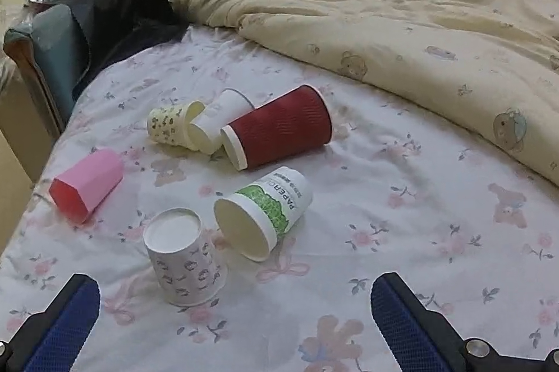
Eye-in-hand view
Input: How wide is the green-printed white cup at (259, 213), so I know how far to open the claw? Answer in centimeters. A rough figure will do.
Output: 6
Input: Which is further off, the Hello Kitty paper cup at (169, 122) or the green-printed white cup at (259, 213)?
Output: Hello Kitty paper cup
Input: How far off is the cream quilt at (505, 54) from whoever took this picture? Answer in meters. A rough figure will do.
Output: 0.44
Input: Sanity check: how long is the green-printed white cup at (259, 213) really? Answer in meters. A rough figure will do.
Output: 0.10
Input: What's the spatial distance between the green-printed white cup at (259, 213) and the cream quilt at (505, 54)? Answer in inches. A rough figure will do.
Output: 21
